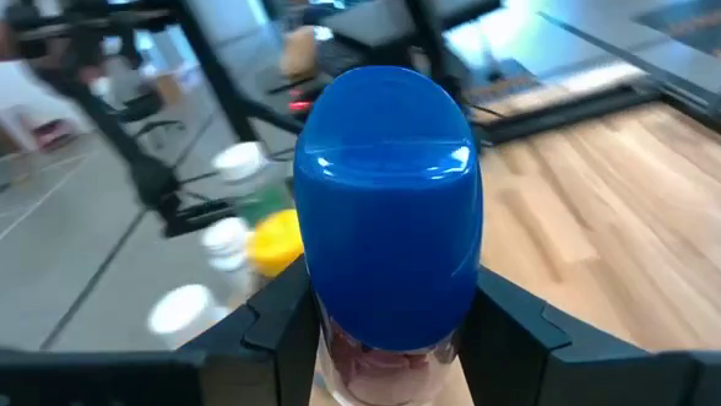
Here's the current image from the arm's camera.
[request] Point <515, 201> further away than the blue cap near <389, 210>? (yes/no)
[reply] Yes.
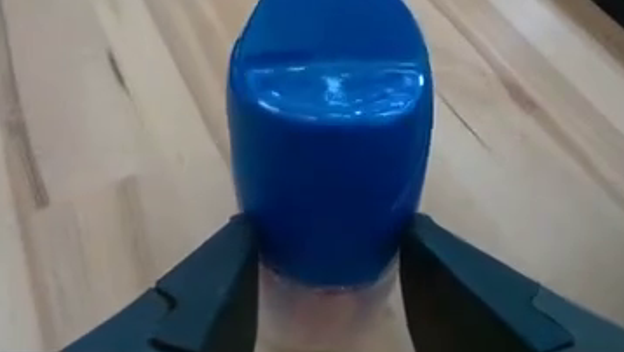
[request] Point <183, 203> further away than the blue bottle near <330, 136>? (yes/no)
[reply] Yes.
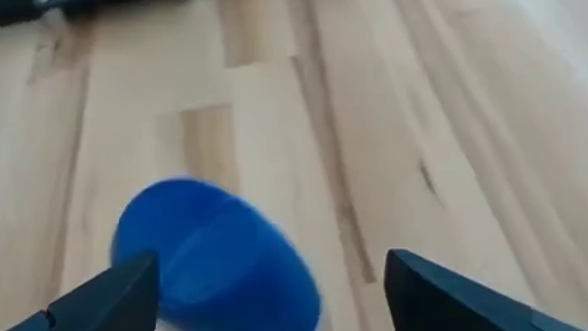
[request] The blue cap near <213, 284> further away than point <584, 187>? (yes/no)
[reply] No.
